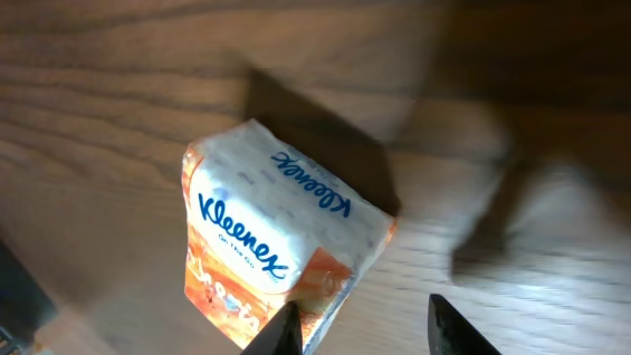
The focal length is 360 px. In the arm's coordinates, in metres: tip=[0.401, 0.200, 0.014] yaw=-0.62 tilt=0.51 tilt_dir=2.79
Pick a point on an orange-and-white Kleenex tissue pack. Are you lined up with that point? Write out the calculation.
Orange-and-white Kleenex tissue pack: pixel (288, 236)
Where the gripper would land: (390, 272)
Gap right in the image: about -0.016 m
Gap up in the image: about 0.026 m
Image right, in the arm's axes = (cos(yaw), sin(yaw)) = (cos(-0.62), sin(-0.62)) = (0.814, -0.581)
Image up, in the arm's axes = (-sin(yaw), cos(yaw)) = (0.581, 0.814)
Move = gap right * image right + gap up * image up = -0.016 * (0.814, -0.581) + 0.026 * (0.581, 0.814) = (0.002, 0.030) m
New position = tip + move = (0.401, 0.200) + (0.002, 0.030) = (0.403, 0.230) m
Length of the move = sqrt(0.002^2 + 0.030^2) = 0.030 m
Lined up (within 0.02 m)? 0.030 >= 0.02, so no
